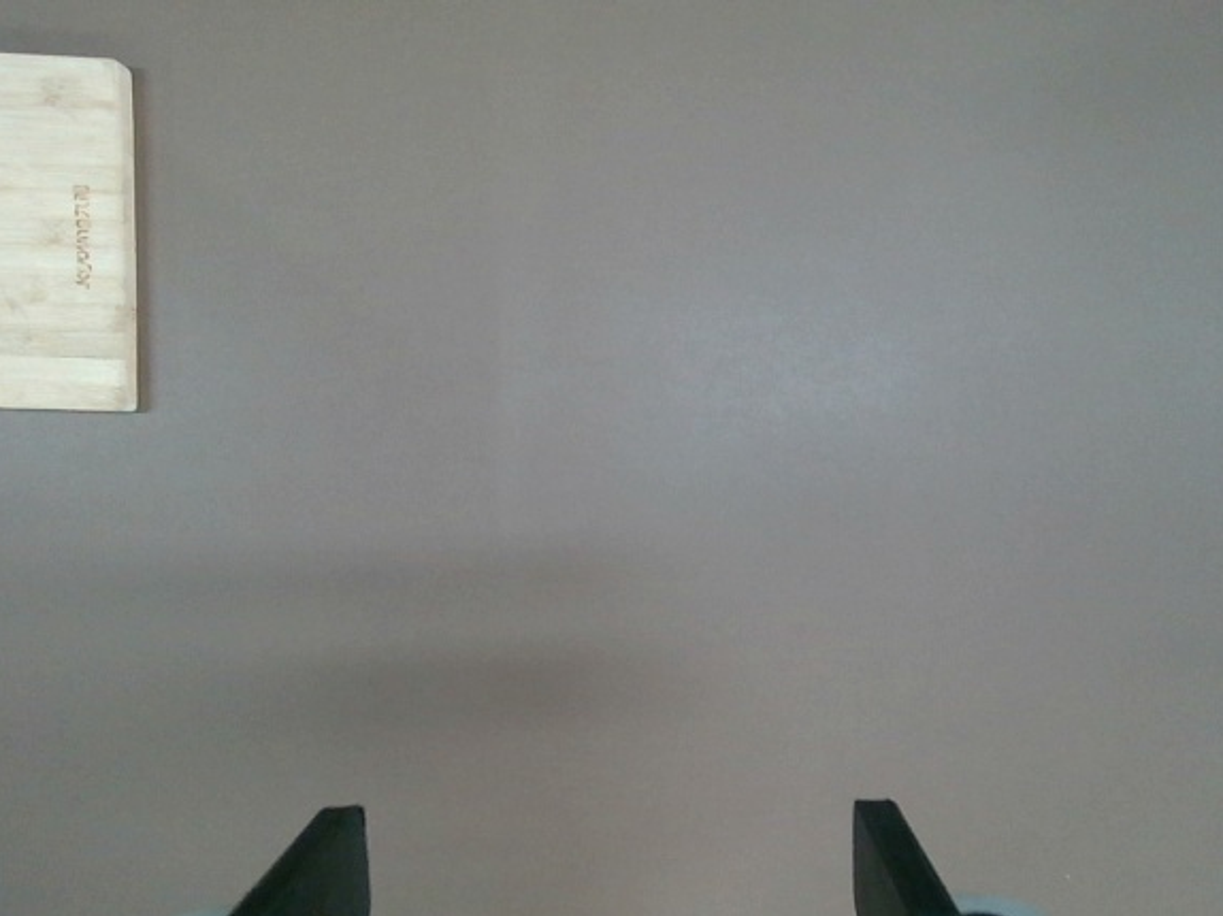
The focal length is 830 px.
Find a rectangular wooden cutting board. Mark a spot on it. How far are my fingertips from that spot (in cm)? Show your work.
Where the fingertips would meet: at (611, 814), depth: about 16.4 cm
Rectangular wooden cutting board: at (56, 137), depth: about 56.5 cm
Ahead = object depth - fingertip depth = 56.5 - 16.4 = 40.1 cm
Right of the fingertips: about -41.0 cm
Down from the fingertips: about -32.1 cm
Total distance = sqrt(ahead^2 + right^2 + down^2) = sqrt(40.1^2 + (-41.0)^2 + (-32.1)^2) = 65.7 cm
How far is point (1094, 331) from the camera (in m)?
0.596
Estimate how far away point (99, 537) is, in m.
0.604
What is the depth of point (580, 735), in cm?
62.1
